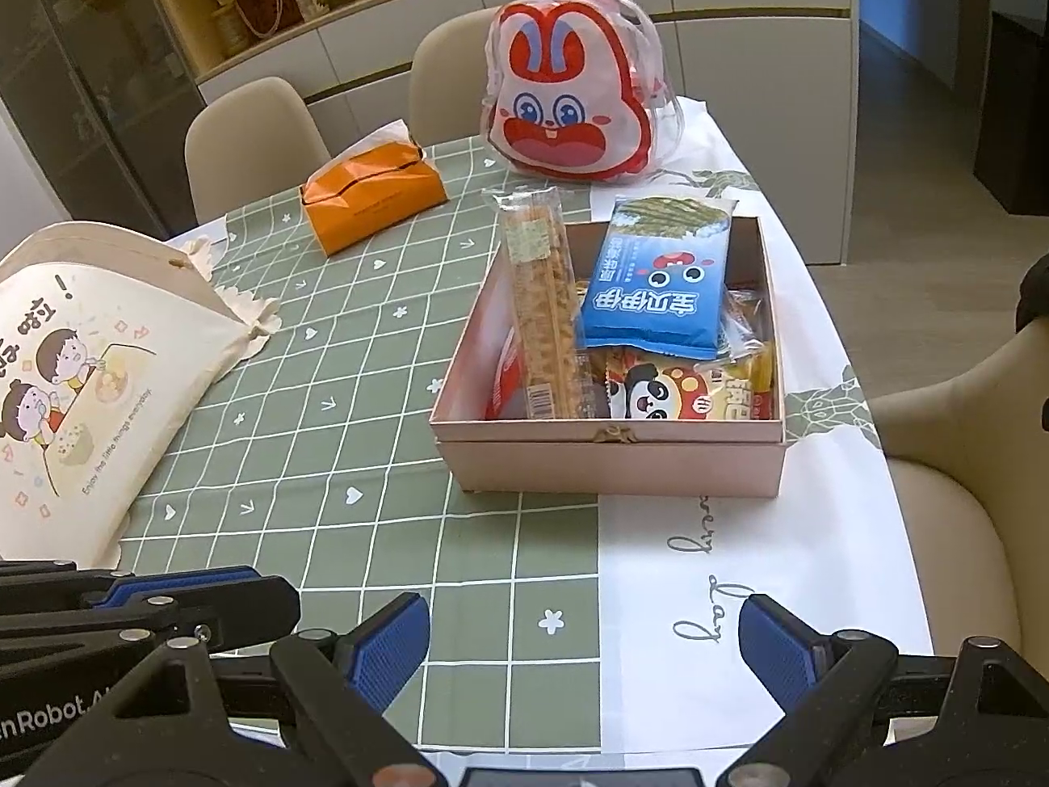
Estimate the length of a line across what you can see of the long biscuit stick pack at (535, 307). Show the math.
Real span: about 4.1 cm
Opposite edges: (512, 311), (580, 301)
Span in the image = sqrt((580 - 512)^2 + (311 - 301)^2) = 69 px
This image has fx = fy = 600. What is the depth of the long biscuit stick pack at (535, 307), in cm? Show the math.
Depth = focal length * real span / span in the image = 600 * 4.1 / 69 = 35.7 cm
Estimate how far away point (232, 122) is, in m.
1.134
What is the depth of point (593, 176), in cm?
58.1
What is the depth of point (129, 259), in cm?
61.2
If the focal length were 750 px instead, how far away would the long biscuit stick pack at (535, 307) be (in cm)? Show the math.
Depth = focal length * real span / span in the image = 750 * 4.1 / 69 = 44.6 cm
